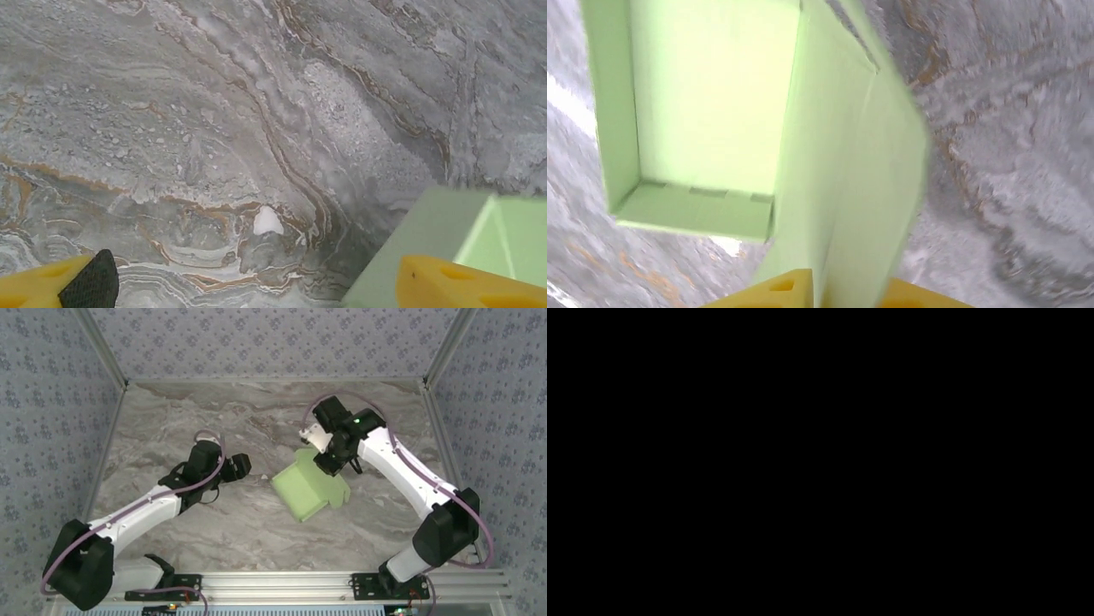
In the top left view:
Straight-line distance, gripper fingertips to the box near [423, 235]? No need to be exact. The gap is 15 cm.
